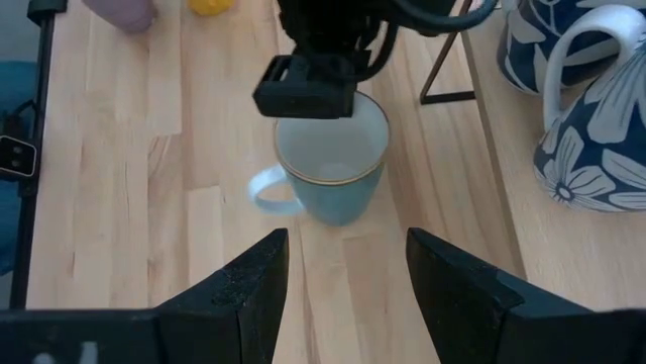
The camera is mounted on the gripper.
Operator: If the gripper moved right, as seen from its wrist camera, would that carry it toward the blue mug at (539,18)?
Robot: Yes
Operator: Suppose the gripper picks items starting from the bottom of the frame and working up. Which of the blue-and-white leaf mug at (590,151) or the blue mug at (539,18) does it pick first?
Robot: The blue-and-white leaf mug
